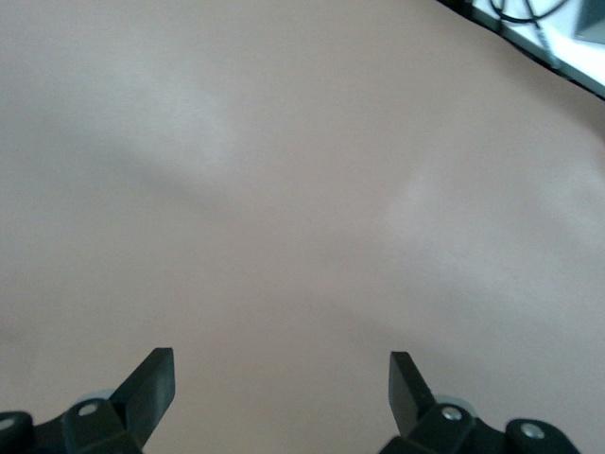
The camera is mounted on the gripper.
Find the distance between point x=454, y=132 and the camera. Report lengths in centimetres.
41 cm.
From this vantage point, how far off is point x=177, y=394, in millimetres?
444 mm.
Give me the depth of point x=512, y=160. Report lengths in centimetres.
41 cm.
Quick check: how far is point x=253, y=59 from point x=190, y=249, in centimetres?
22 cm.
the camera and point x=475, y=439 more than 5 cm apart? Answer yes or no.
Yes.
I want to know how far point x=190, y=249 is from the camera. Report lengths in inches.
17 in.
